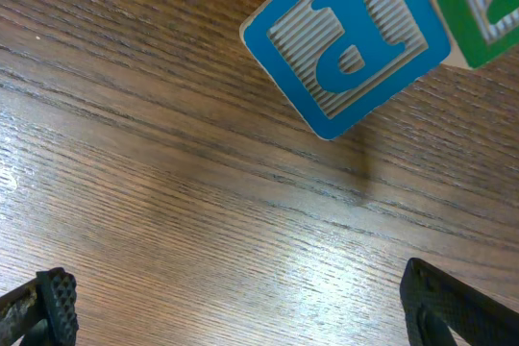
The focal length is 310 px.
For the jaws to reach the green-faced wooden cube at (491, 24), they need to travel 49 mm to the right, 72 mm up and 8 mm back.
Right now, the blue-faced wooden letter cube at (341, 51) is 71 mm from the gripper tips.
